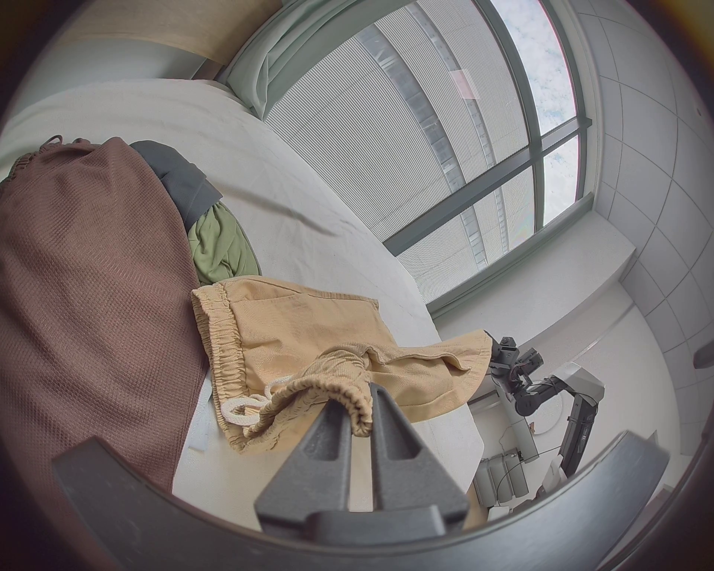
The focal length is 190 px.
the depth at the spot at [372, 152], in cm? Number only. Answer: 104.0
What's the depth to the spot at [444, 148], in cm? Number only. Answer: 107.0
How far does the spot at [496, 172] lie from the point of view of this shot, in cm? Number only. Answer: 116.9
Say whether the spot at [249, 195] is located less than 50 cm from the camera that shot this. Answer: Yes
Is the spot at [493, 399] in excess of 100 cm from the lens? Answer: Yes
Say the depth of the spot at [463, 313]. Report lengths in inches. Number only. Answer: 80.8
